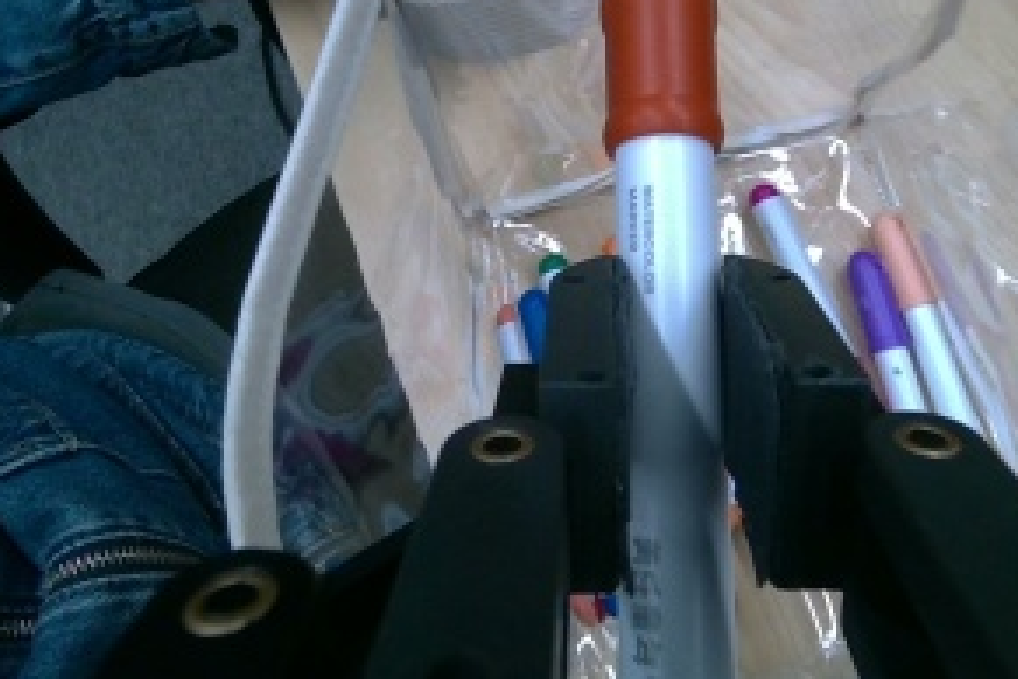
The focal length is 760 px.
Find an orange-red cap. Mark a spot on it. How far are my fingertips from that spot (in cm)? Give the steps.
Where the fingertips would meet: at (667, 310), depth ≈ 11.2 cm
Orange-red cap: at (655, 12), depth ≈ 12.5 cm
Ahead = object depth − fingertip depth = 12.5 − 11.2 = 1.3 cm
Right of the fingertips ≈ -0.1 cm
Down from the fingertips ≈ -4.8 cm
Distance = √(ahead² + right² + down²) = √(1.3² + (-0.1)² + (-4.8)²) = 5.0 cm
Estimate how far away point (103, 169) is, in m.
1.085
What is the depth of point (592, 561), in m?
0.078
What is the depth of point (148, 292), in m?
0.449
